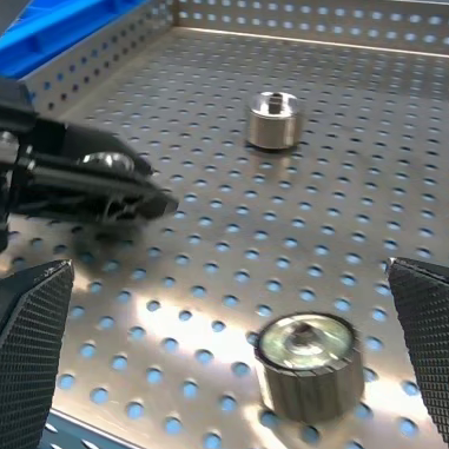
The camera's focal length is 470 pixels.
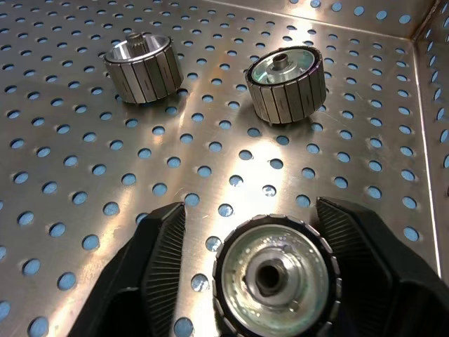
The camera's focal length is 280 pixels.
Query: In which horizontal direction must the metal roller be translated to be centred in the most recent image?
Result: Right
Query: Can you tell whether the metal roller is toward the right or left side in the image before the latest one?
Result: Right
